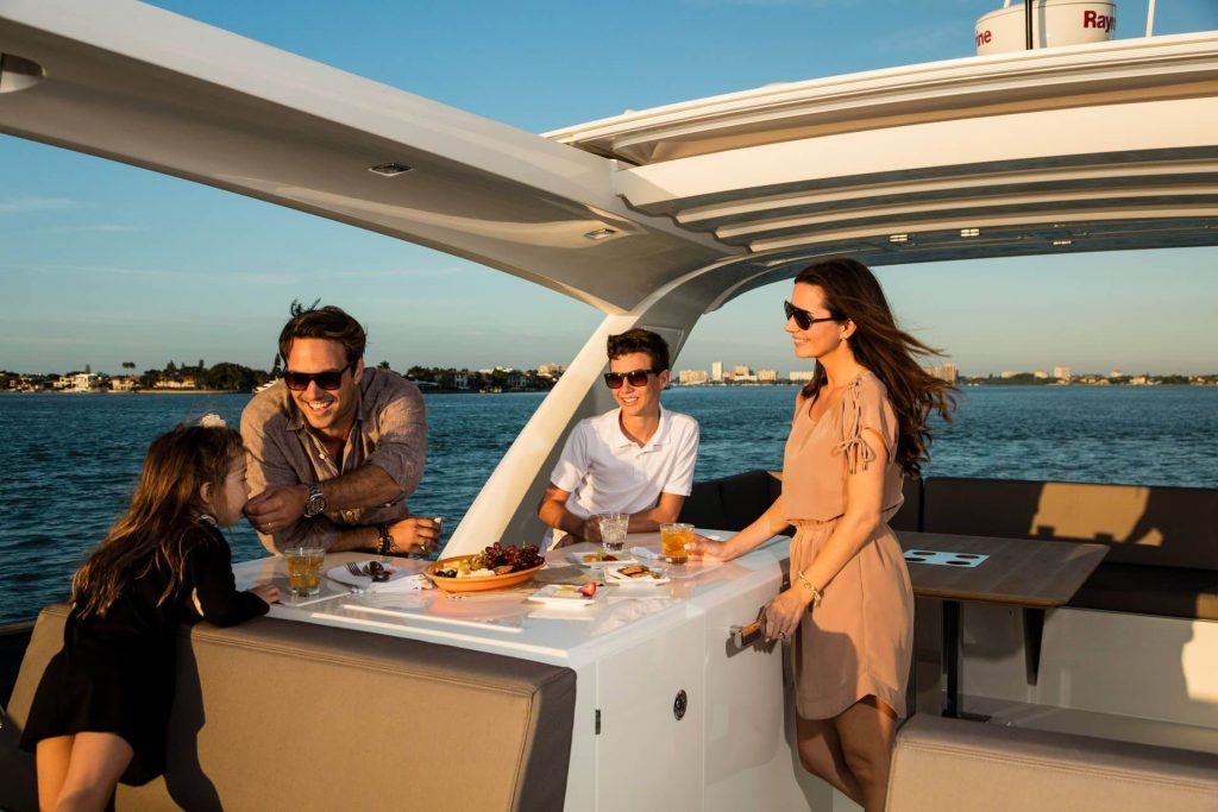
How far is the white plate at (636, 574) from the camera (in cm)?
268.5
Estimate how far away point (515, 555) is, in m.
2.633
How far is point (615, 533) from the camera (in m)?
3.031
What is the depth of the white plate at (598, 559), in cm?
293.9
